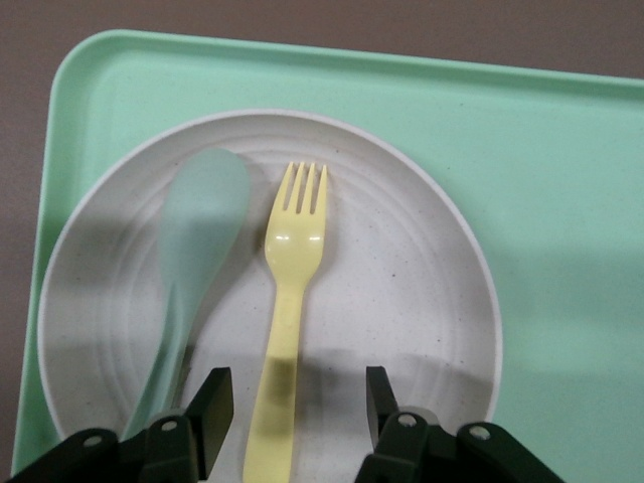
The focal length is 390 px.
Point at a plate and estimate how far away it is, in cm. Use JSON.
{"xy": [400, 299], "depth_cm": 18.2}
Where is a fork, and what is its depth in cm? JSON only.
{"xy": [294, 246], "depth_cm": 17.1}
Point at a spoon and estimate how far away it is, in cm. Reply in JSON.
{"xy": [204, 208], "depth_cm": 16.1}
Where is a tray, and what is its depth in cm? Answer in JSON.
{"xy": [535, 151], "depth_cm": 17.9}
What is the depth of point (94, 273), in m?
0.176
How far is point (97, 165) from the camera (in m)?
0.194
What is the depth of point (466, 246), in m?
0.158
